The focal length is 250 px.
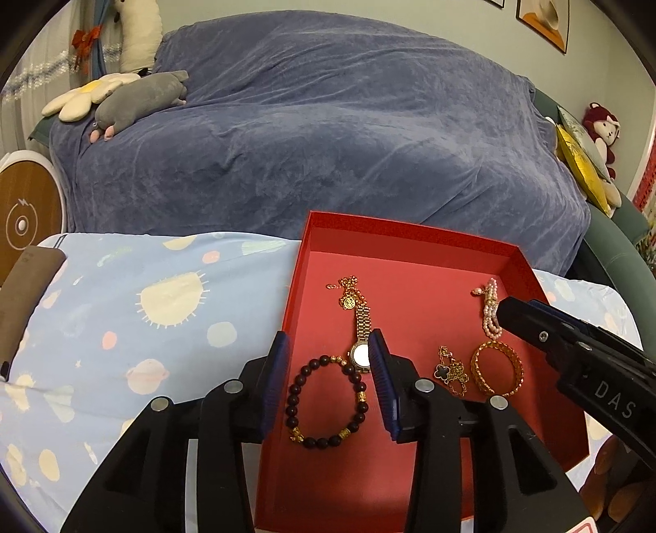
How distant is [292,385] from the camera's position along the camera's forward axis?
16.3 centimetres

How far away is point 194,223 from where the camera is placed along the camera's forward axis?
2.235 ft

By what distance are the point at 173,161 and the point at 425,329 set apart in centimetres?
72.7

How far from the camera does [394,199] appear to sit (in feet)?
2.08

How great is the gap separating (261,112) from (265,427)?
0.84m

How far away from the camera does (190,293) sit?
203mm

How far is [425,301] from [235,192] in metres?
0.58

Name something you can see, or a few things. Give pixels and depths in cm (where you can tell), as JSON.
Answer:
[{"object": "pearl strand", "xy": [490, 308]}, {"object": "gold watch", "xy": [361, 336]}, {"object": "red tray", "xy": [410, 234], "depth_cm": 23.6}, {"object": "gold bangle", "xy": [497, 368]}, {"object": "dark bead bracelet", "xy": [327, 402]}, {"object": "clover necklace", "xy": [450, 371]}]

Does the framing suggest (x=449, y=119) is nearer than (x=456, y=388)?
No

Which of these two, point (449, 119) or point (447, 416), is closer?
point (447, 416)

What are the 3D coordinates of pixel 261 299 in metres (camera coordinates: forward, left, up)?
(0.212, 0.058, -0.020)

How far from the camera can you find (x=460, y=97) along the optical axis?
791 millimetres

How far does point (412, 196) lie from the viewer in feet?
2.07

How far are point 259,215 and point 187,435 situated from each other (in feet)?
2.15

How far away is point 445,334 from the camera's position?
0.20m

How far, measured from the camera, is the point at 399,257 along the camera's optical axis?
0.26 m

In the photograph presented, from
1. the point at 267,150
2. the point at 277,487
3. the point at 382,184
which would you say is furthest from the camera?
the point at 382,184

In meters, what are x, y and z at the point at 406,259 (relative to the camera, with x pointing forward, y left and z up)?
(0.257, -0.080, 0.017)
